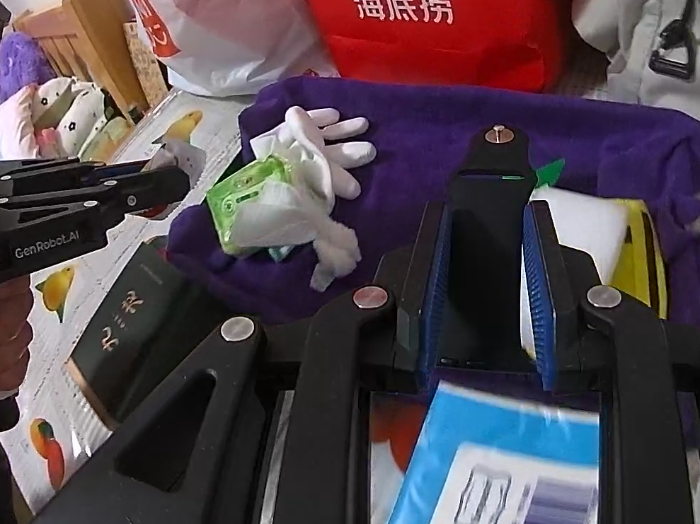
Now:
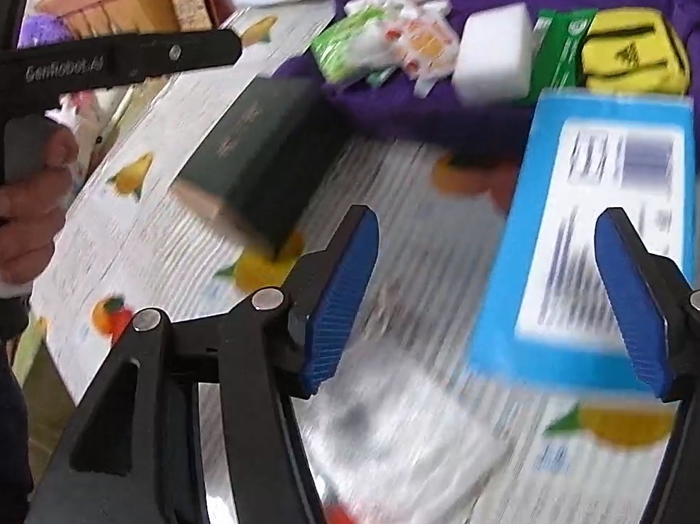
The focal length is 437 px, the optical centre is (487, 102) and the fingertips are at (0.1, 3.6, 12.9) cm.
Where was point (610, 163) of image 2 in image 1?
[507, 517]
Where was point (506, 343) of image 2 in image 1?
out of view
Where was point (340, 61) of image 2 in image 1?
[231, 233]
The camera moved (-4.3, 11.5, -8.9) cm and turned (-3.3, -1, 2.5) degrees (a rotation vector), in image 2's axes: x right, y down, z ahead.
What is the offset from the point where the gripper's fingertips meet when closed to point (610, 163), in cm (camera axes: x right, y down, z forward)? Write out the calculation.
In image 1: (507, 517)
Lens distortion: too large to triangulate
Estimated depth ~ 20.4 cm
Right of the camera ~ 6.0 cm
Down from the camera ~ 3.0 cm
Offset = (right, down, depth) - fingertips = (6.0, 3.0, 20.4) - (0.1, 3.6, 12.9) = (5.9, -0.6, 7.5) cm
If I closed now, would that point be between the fingertips? no
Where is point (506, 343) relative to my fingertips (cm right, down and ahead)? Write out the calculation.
In image 1: out of view, so can't triangulate
Estimated depth ~ 15.4 cm
Right of the camera ~ 0.8 cm
Down from the camera ~ 9.6 cm
Offset = (right, down, depth) - fingertips = (0.8, 9.6, 15.4) - (0.1, 3.6, 12.9) = (0.7, 6.0, 2.5) cm
If I closed now, would that point be between the fingertips? no
